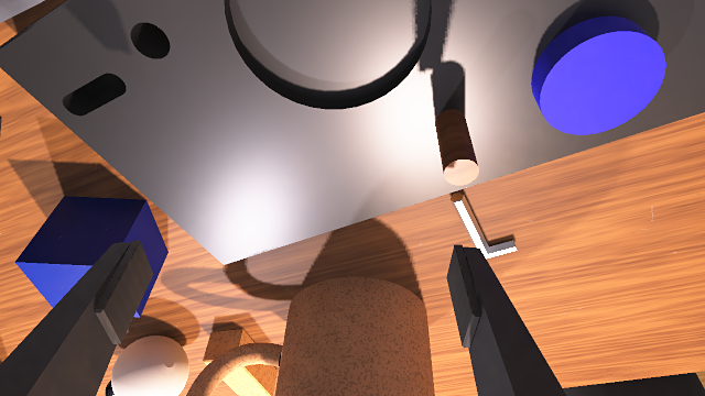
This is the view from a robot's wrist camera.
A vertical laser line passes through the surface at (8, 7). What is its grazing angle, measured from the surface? Around 50 degrees.
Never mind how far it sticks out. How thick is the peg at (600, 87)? Around 1.1 inches.
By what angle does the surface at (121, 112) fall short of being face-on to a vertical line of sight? Around 0 degrees.
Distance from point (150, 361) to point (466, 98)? Around 8.0 inches.
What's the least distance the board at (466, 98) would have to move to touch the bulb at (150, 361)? Around 3.5 inches.
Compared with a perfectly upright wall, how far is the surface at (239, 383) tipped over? Around 90 degrees.
